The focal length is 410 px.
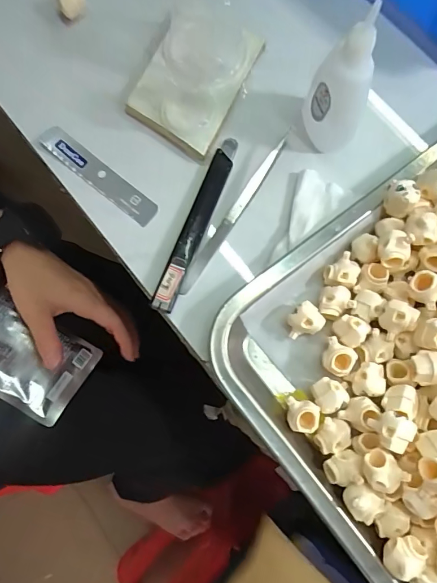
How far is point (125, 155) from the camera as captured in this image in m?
0.299

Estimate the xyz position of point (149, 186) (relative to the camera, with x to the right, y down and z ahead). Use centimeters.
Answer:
(-4.8, -7.3, 29.4)

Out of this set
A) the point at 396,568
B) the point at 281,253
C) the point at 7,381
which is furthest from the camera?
the point at 7,381

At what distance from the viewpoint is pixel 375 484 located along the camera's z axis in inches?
8.60

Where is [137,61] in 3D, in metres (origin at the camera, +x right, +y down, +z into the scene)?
(-0.059, -0.166, 0.312)

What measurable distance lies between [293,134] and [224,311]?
5.62 inches

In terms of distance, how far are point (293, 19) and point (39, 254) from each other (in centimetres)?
27.7

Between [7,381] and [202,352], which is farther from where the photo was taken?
[7,381]

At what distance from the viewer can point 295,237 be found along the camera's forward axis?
0.277 metres

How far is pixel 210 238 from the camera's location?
282 millimetres

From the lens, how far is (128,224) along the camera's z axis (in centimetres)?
29.0

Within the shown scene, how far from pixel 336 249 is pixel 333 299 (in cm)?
3.5

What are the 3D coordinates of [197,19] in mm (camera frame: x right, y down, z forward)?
(-15, -203, 322)

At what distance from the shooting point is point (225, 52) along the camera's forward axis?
12.23 inches

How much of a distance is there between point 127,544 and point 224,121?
93.3cm

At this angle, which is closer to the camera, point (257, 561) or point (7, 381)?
point (257, 561)

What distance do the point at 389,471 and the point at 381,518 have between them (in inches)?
1.45

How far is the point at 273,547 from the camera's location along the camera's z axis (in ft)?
1.032

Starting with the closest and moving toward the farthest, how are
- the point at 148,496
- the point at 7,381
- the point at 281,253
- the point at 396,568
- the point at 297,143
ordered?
1. the point at 396,568
2. the point at 281,253
3. the point at 297,143
4. the point at 7,381
5. the point at 148,496

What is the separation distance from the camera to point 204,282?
0.276 metres

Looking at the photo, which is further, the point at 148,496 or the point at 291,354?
the point at 148,496

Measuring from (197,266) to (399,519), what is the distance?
19.5 centimetres

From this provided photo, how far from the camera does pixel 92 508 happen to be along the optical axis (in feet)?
3.076
